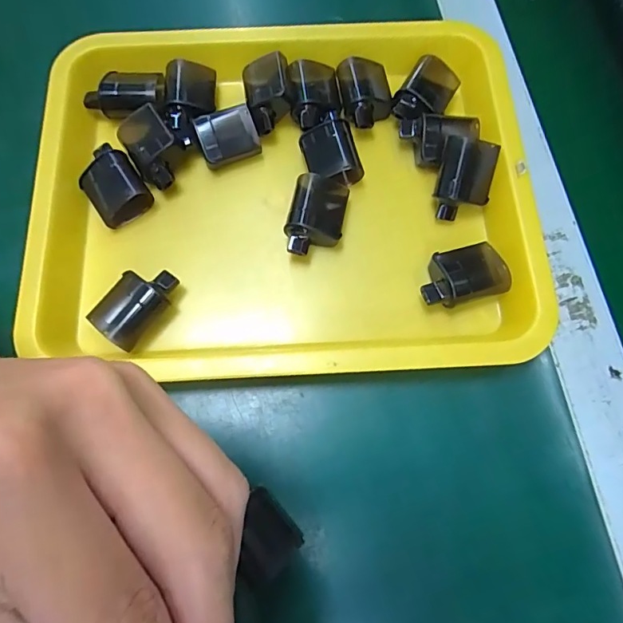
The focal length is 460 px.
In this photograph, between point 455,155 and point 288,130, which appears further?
point 288,130

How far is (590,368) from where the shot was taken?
0.301 metres

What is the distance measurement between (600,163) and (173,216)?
0.415 m

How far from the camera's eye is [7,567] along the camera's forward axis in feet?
0.277

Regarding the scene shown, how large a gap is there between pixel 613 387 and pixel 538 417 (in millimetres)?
55

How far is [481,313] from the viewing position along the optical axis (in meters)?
0.309

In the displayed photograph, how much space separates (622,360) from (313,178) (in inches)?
9.47

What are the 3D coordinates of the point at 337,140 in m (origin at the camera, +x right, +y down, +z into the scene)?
(0.018, -0.119, 0.315)

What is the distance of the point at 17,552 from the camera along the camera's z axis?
0.276 ft

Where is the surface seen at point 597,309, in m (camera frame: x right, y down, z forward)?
(0.196, -0.001, 0.314)

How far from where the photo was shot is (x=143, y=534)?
10.2 cm

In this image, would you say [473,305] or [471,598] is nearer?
[471,598]

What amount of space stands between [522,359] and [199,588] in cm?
23.0

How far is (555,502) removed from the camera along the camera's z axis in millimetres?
277

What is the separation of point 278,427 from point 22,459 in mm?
212

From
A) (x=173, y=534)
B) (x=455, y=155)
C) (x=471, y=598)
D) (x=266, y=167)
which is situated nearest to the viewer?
(x=173, y=534)

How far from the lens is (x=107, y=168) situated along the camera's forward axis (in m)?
0.314

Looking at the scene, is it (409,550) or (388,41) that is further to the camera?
(388,41)

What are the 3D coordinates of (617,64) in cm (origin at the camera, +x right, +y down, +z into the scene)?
(28.6, -23.1, 42.3)

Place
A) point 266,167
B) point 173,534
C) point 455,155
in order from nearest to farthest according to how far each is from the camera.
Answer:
point 173,534
point 455,155
point 266,167

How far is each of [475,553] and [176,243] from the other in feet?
0.917

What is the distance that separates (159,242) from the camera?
1.068 feet

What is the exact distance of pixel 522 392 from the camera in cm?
29.6
